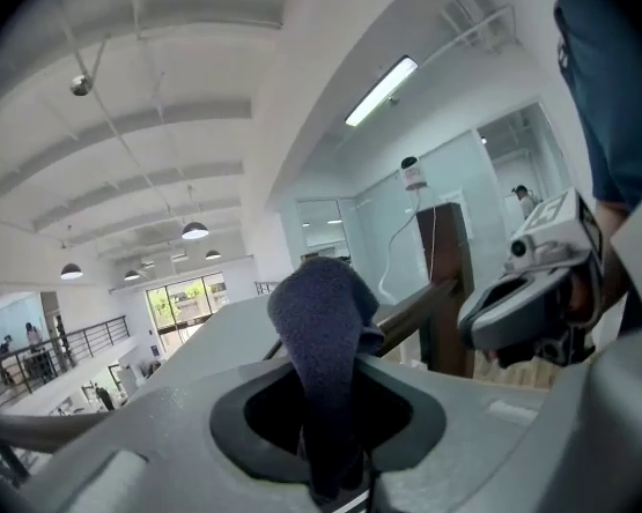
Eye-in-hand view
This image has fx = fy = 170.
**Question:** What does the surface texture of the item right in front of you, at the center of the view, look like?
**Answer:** It looks soft and fuzzy, like terry towelling.

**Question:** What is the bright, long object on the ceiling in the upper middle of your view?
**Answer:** It is a long fluorescent-style ceiling light.

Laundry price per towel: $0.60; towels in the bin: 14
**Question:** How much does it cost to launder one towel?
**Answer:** $0.60 per towel

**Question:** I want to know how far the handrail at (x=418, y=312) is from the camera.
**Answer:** 1.3 feet

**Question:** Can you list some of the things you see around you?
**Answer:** A cloth, handrails, a wooden post, hanging lamps, windows and people

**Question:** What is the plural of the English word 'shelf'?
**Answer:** The plural of 'shelf' is 'shelves'.

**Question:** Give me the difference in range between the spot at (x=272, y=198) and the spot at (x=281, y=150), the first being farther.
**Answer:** 2.3 feet

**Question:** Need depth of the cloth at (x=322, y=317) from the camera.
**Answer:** 0.3 feet

